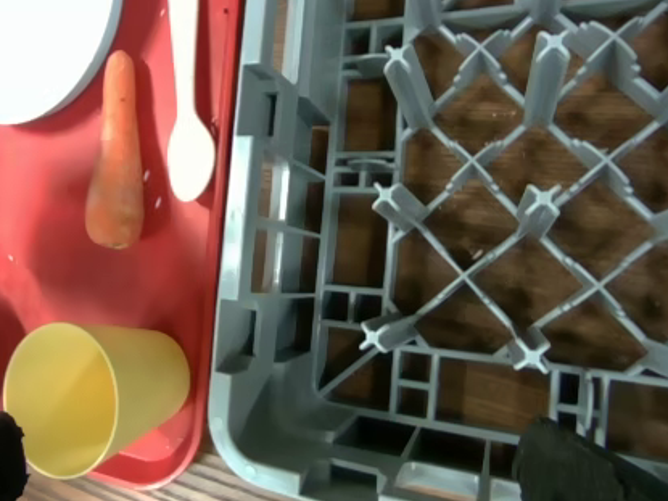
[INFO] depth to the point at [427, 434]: 10.3 in
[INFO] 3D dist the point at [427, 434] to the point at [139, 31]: 12.2 in
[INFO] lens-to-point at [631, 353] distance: 9.8 in
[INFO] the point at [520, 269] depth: 10.4 in
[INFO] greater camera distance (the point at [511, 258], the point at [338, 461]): the point at [511, 258]
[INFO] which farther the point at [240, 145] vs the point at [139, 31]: the point at [139, 31]
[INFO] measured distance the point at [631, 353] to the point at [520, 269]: 2.3 in
